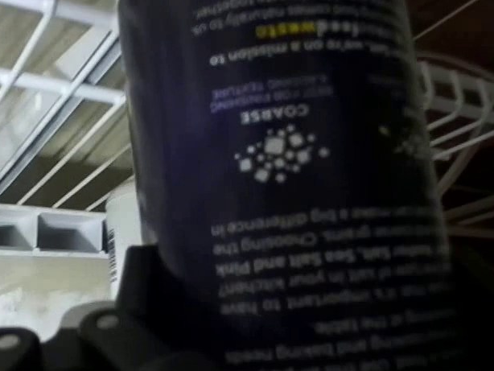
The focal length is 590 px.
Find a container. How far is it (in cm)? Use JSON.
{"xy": [282, 128], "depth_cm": 12.6}
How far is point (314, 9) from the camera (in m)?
0.131
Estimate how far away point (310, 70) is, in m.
0.128
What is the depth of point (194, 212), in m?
0.130
